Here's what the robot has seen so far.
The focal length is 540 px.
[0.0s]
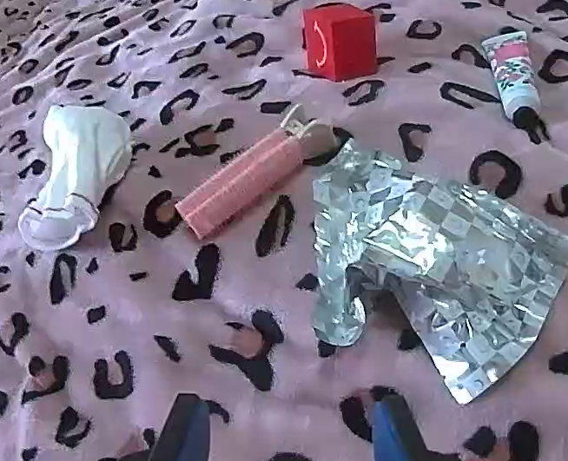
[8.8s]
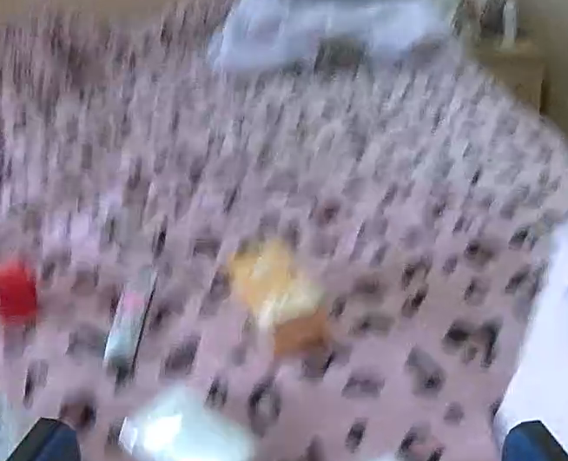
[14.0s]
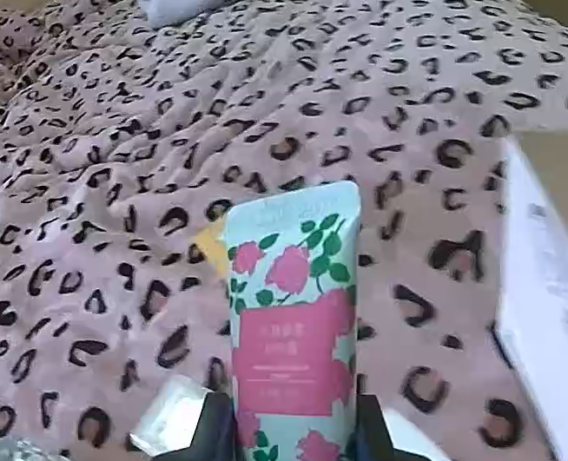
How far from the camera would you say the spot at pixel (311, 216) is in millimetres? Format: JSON {"value_mm": 115}
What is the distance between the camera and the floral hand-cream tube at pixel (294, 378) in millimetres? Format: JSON {"value_mm": 105}
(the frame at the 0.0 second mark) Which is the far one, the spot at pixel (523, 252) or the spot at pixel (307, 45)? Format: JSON {"value": "spot at pixel (307, 45)"}
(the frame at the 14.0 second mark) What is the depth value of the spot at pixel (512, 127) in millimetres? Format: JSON {"value_mm": 457}
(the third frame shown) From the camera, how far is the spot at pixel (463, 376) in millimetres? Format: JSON {"value_mm": 331}
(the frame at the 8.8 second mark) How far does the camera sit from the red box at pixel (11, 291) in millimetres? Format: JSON {"value_mm": 456}
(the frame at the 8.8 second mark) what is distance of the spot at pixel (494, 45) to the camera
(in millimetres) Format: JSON {"value_mm": 1614}
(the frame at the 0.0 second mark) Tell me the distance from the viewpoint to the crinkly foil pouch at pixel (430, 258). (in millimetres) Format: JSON {"value_mm": 236}
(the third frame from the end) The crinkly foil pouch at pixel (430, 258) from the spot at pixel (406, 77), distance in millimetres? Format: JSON {"value_mm": 184}
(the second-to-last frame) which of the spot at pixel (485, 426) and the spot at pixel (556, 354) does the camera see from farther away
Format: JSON {"value": "spot at pixel (485, 426)"}
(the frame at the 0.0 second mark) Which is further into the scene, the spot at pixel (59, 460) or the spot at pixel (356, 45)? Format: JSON {"value": "spot at pixel (356, 45)"}
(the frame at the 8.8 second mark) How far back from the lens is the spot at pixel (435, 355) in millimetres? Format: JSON {"value_mm": 384}
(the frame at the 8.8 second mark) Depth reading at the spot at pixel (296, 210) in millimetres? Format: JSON {"value_mm": 586}
